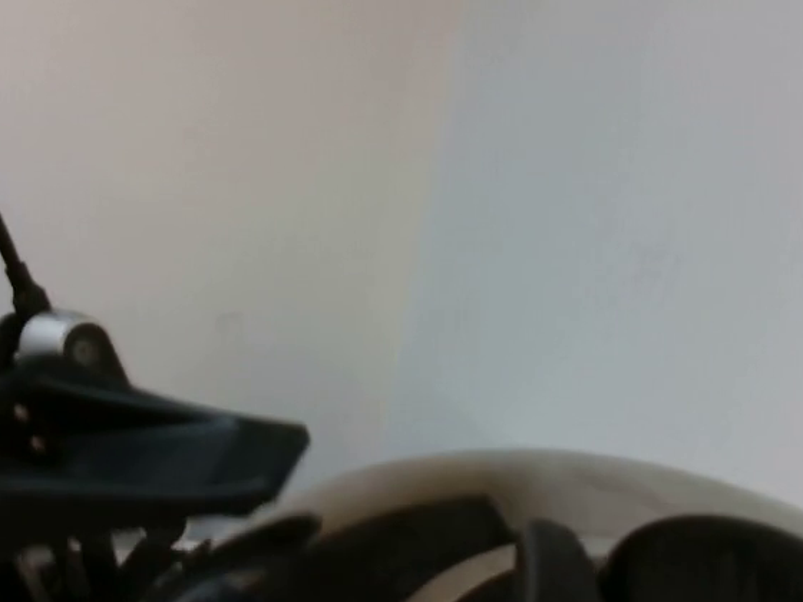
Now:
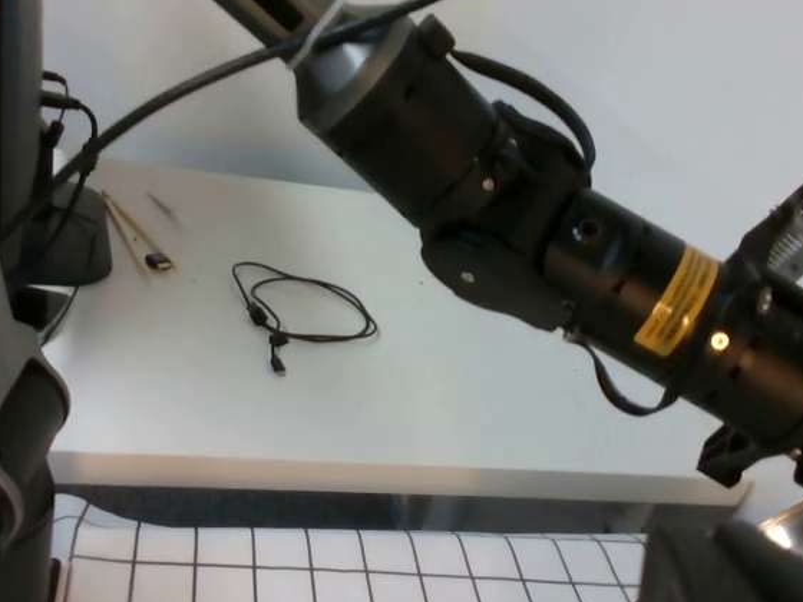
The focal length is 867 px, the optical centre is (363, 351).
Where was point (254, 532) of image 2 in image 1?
out of view
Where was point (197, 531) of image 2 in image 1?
out of view
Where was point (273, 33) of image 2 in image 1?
moved
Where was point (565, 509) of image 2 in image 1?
out of view
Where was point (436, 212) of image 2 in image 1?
moved
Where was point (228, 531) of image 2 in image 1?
out of view
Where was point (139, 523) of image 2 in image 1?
out of view
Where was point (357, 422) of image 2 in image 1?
out of view
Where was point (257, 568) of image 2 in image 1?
out of view
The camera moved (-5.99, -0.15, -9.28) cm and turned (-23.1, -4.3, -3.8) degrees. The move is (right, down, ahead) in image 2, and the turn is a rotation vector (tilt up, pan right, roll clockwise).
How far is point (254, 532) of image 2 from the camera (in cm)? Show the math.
Match in image 1: out of view, so can't triangulate
Estimated depth ≈ 62.3 cm
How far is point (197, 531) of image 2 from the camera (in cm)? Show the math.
Match in image 1: out of view, so can't triangulate
Estimated depth ≈ 61.4 cm
